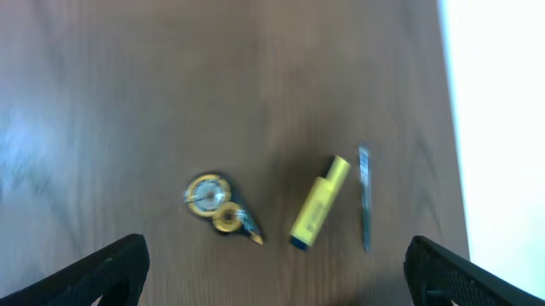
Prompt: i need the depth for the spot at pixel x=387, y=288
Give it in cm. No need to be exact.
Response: 38 cm

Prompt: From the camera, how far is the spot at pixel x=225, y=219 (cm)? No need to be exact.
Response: 27 cm

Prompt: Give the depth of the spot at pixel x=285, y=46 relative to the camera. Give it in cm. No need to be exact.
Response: 32 cm

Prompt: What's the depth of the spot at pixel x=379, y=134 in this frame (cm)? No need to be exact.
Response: 38 cm

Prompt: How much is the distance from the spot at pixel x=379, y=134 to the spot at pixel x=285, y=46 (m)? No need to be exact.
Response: 0.18 m

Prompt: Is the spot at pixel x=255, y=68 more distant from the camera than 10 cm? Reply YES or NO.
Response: YES

